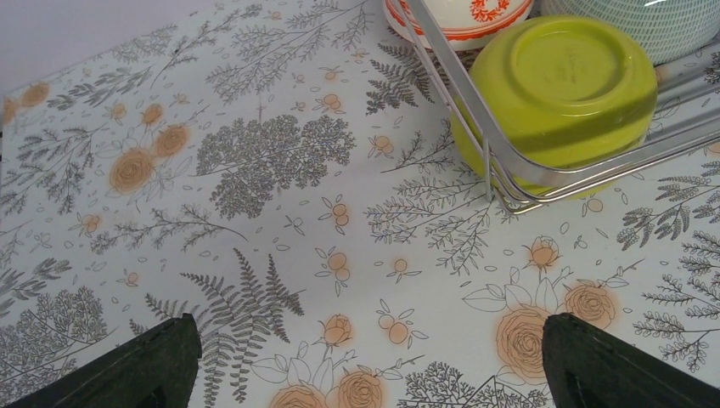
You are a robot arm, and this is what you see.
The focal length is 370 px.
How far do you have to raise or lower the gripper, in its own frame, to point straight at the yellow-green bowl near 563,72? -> 2.1 in up
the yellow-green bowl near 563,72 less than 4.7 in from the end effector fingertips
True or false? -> false
